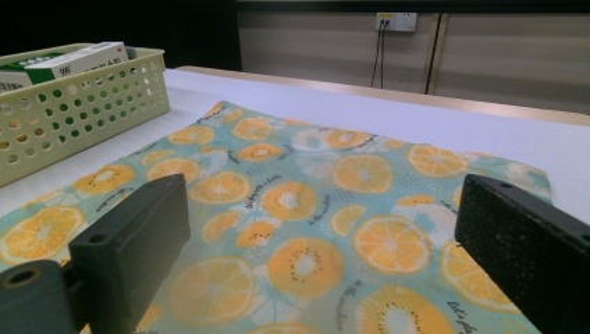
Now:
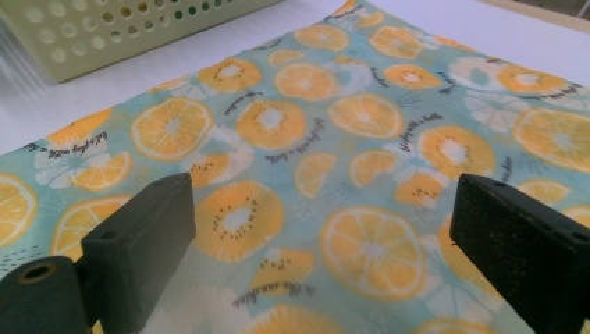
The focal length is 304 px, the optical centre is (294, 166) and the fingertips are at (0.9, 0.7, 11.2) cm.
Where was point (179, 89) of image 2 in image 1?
[53, 200]
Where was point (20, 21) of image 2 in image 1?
out of view
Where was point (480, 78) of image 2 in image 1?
[314, 143]
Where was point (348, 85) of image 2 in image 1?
[209, 168]
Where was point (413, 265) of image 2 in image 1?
[245, 291]
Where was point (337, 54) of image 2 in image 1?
[202, 146]
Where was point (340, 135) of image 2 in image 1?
[196, 207]
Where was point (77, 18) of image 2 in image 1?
out of view
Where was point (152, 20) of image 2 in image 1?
[33, 147]
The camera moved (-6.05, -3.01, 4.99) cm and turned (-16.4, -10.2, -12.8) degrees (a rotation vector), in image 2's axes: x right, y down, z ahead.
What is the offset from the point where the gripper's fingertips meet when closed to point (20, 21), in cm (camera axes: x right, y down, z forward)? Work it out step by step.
In image 1: out of view, so can't triangulate
Depth by eye ≈ 20.5 cm
Right of the camera ≈ -18.6 cm
Down from the camera ≈ -9.9 cm
Offset = (right, down, depth) − fingertips = (-18.6, -9.9, 20.5) − (0.9, 0.7, 11.2) = (-19.5, -10.6, 9.3) cm
Between the fingers? no
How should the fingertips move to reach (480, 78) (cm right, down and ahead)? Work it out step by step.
In image 1: (314, 143)
Lens distortion: small
Corrected for the turn = (314, 143) rotated by (16.4, 10.2, 12.8) degrees = (388, 61)
Parallax in x = 388 − 480 = -92 px
Pixels from centre = 388 − 294 = 94 px
Depth = (focal length × move right − pixels from centre × move ahead) / parallax = (304 × (-6.05) − 94 × 4.99) / (-92) = (-1839.2 − 469.06) / (-92) = -2308.26 / (-92) = 25.1 cm
Right of the camera ≈ 15.6 cm
Down from the camera ≈ -7.4 cm
Offset = (right, down, depth) − fingertips = (15.6, -7.4, 25.1) − (0.9, 0.7, 11.2) = (14.7, -8.1, 13.9) cm
Between the fingers? no
